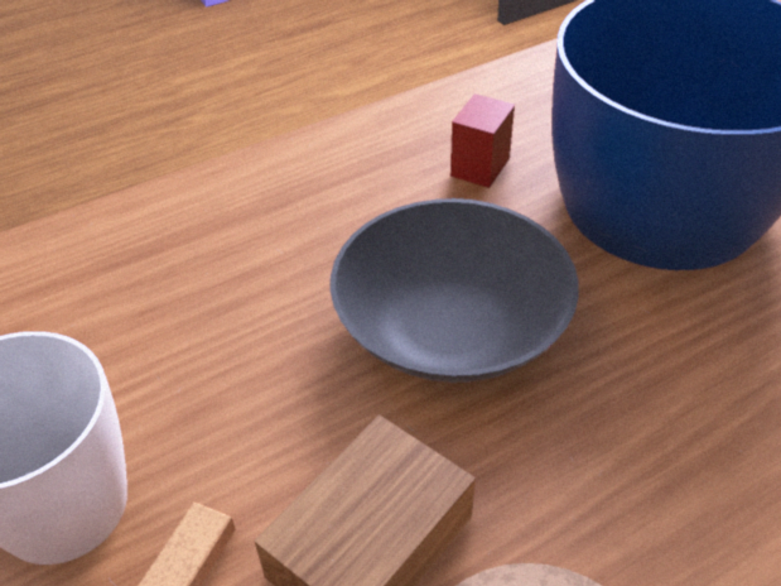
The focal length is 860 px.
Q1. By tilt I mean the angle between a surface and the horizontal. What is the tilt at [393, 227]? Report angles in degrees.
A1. 63

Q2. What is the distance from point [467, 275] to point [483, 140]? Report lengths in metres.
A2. 0.09

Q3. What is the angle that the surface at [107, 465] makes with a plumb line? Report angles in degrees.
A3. 6

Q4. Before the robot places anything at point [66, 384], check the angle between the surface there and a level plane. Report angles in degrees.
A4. 84

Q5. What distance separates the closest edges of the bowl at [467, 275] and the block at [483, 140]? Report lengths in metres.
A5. 0.05

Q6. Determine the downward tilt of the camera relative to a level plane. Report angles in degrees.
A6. 46

